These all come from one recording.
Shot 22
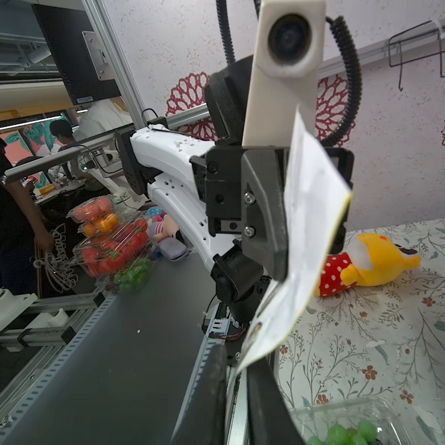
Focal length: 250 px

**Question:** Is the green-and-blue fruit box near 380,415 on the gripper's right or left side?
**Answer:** Right

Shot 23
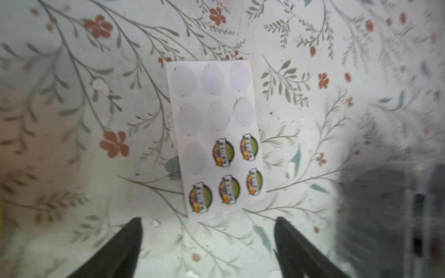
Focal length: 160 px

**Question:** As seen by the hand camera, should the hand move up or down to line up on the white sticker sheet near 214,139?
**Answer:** Up

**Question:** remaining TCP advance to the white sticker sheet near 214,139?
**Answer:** 5.2 cm

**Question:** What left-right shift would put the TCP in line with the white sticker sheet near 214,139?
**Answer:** Right 0.2 cm

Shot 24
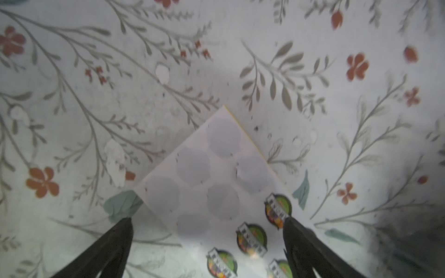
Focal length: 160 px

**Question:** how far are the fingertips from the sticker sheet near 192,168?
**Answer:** 3.5 cm

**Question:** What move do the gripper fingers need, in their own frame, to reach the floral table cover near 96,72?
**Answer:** Left 6.6 cm / up 7.9 cm / forward 3.3 cm

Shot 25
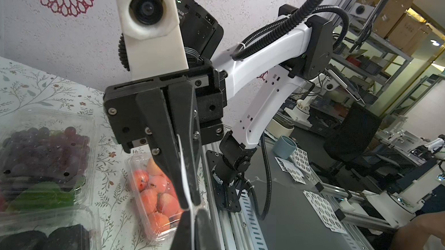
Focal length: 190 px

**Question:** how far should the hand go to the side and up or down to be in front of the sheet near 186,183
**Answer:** Left 0.8 cm / up 0.1 cm

